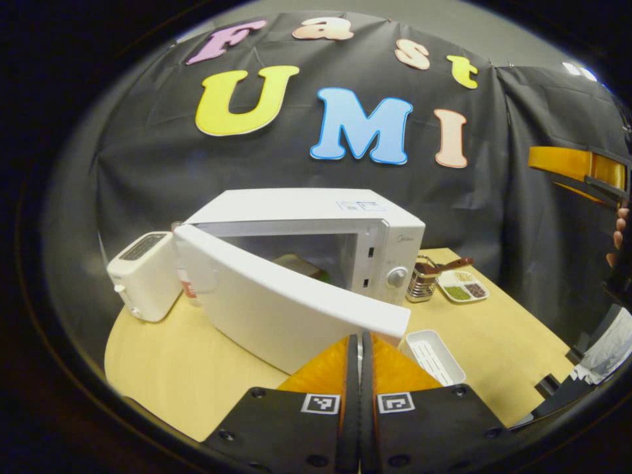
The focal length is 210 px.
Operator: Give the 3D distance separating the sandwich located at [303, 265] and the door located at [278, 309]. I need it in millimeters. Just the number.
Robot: 341
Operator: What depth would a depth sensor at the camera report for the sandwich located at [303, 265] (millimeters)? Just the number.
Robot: 527
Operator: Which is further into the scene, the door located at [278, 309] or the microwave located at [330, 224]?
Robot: microwave
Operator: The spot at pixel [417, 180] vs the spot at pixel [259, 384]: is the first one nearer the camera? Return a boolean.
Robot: False
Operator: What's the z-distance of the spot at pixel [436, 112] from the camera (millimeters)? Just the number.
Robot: 611
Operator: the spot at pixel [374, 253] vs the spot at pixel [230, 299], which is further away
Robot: spot at pixel [374, 253]
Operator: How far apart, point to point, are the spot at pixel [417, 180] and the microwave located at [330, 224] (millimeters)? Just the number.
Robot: 585
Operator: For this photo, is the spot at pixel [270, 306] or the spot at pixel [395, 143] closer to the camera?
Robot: spot at pixel [270, 306]
